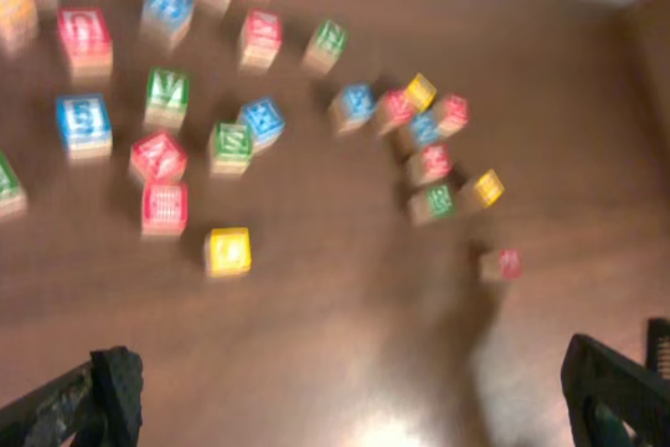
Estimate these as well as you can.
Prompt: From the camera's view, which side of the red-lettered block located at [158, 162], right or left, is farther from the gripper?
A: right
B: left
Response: B

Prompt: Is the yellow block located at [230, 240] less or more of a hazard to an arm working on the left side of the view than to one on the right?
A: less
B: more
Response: B

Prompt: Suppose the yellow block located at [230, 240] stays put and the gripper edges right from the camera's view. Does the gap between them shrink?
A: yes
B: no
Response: B

